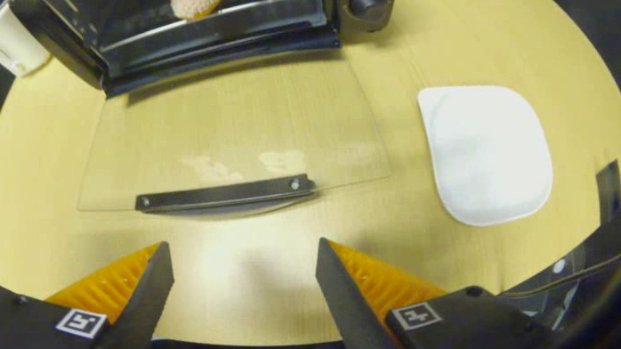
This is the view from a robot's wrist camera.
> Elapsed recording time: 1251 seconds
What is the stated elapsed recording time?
1251 seconds
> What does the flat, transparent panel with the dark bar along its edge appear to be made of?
It appears to be made of glass or clear plastic.
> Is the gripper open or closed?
The gripper is open.
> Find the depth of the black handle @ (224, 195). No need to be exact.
202 mm.
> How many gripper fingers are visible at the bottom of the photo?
Two fingers
